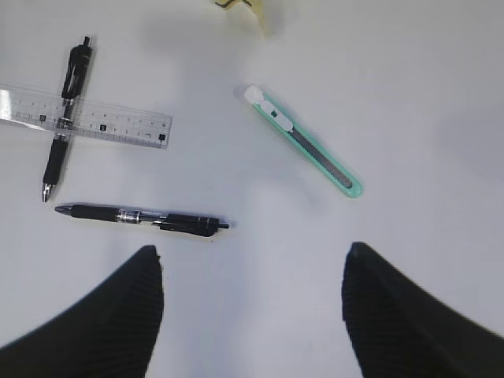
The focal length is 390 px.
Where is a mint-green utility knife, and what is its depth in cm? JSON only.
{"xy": [261, 101], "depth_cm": 32.1}
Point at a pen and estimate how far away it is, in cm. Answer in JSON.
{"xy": [201, 226], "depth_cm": 31.8}
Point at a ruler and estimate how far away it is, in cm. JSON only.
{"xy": [25, 108], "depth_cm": 34.4}
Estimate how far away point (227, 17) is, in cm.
34.2
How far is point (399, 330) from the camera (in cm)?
8.1
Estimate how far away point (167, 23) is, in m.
0.345
